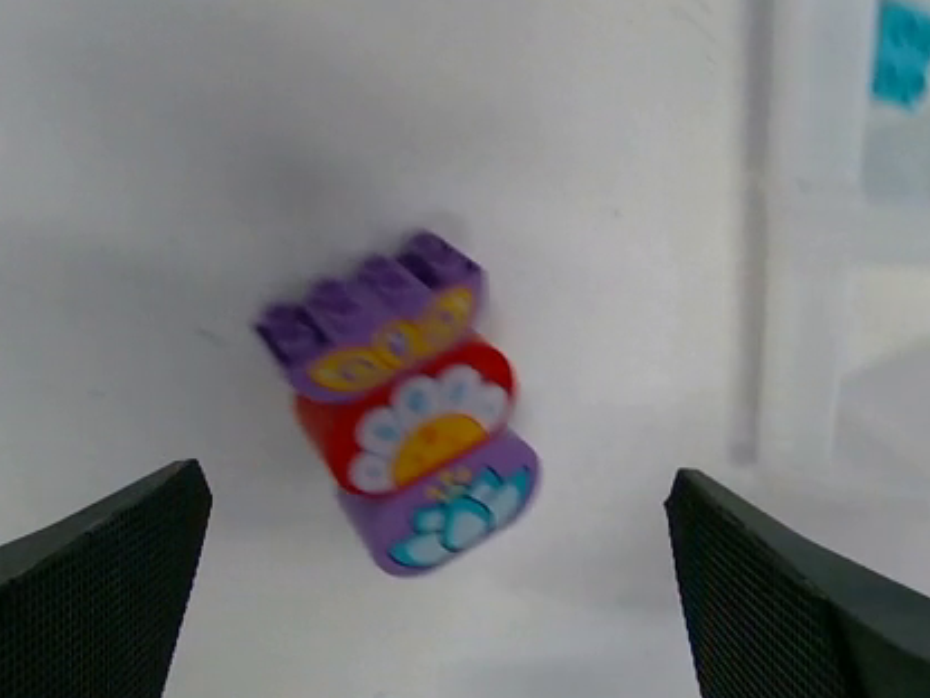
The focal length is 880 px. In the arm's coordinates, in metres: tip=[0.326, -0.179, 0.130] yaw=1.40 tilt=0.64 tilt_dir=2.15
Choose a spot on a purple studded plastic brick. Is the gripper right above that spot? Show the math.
Purple studded plastic brick: at (289, 334)
Where the gripper would land: (240, 263)
Gap right in the image ≈ 0.008 m
Gap up in the image ≈ -0.018 m
Image right, in the arm's axes = (cos(yaw), sin(yaw)) = (cos(1.40), sin(1.40)) = (0.170, 0.985)
Image up, in the arm's axes = (-sin(yaw), cos(yaw)) = (-0.985, 0.170)
Move = gap right · image right + gap up · image up = 0.008 · (0.170, 0.985) + (-0.018) · (-0.985, 0.170) = (0.019, 0.005) m
New position = tip + move = (0.326, -0.179) + (0.019, 0.005) = (0.345, -0.174) m
Distance to move = √(0.019² + 0.005²) = 0.01965 m
Lined up (within 0.02 m)? 0.01965 < 0.02, so yes
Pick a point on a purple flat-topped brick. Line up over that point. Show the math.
Purple flat-topped brick: at (414, 531)
Where the gripper would land: (240, 263)
Gap right in the image ≈ 0.040 m
Gap up in the image ≈ -0.089 m
Image right, in the arm's axes = (cos(yaw), sin(yaw)) = (cos(1.40), sin(1.40)) = (0.170, 0.985)
Image up, in the arm's axes = (-sin(yaw), cos(yaw)) = (-0.985, 0.170)
Move = gap right · image right + gap up · image up = 0.040 · (0.170, 0.985) + (-0.089) · (-0.985, 0.170) = (0.094, 0.024) m
New position = tip + move = (0.326, -0.179) + (0.094, 0.024) = (0.420, -0.155) m
Distance to move = √(0.094² + 0.024²) = 0.097 m
Already lined up (within 0.02 m)? 0.097 ≥ 0.02, so no
